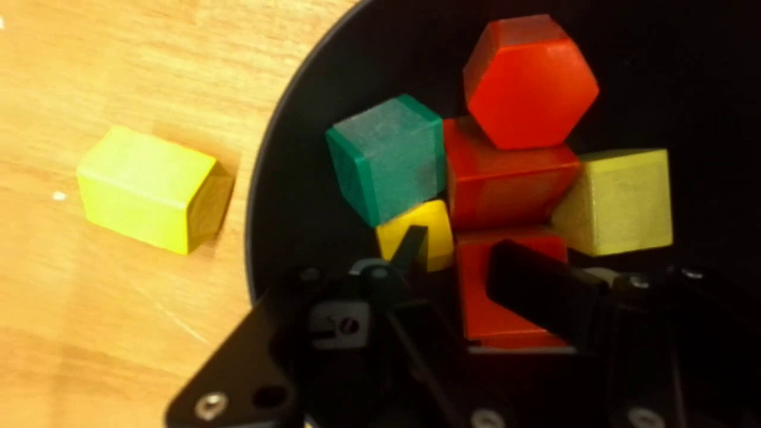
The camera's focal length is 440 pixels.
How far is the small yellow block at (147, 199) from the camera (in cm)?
16.8
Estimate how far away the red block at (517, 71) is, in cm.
14.7
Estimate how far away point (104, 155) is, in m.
0.158
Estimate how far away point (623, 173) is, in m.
0.142
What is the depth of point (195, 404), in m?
0.079
